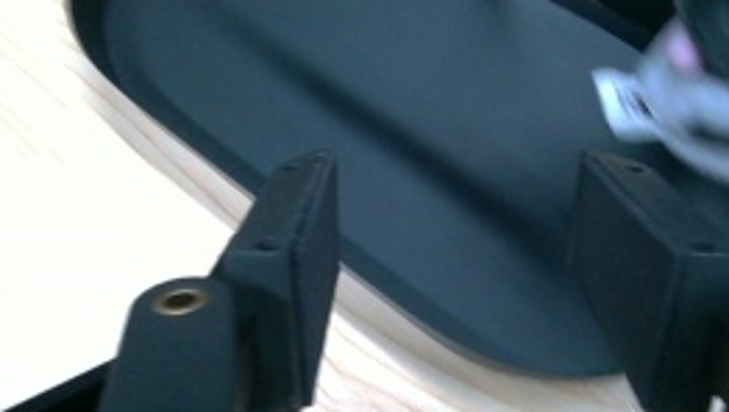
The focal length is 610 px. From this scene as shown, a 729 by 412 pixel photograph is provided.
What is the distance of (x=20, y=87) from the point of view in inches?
10.70

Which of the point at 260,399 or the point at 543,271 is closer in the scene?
the point at 260,399

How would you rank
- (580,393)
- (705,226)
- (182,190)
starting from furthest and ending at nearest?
1. (182,190)
2. (580,393)
3. (705,226)

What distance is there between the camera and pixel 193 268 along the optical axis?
0.23 m

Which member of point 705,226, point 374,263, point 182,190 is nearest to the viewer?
point 705,226

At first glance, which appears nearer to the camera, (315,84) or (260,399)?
(260,399)

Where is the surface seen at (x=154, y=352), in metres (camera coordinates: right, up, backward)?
(-0.021, -0.015, -0.064)

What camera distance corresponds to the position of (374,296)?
219mm

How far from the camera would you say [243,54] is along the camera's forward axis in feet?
0.85

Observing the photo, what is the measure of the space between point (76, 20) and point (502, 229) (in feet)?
0.65

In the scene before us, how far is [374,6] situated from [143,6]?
10.5 centimetres

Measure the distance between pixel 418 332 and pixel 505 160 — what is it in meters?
0.07

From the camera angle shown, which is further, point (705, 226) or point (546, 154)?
point (546, 154)

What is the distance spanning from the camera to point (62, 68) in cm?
27.2

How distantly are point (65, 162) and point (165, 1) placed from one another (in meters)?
0.08

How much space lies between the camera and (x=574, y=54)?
0.777ft

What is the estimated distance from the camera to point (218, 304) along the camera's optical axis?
0.232 feet

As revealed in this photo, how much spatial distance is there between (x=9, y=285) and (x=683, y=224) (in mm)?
244

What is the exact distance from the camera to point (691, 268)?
0.07 metres

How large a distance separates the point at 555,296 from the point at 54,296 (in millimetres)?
185

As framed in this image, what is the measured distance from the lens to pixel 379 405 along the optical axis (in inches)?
8.18

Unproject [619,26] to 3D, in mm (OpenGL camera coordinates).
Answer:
(104, 73, -236)

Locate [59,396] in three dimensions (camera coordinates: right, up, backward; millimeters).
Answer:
(-33, -20, -68)
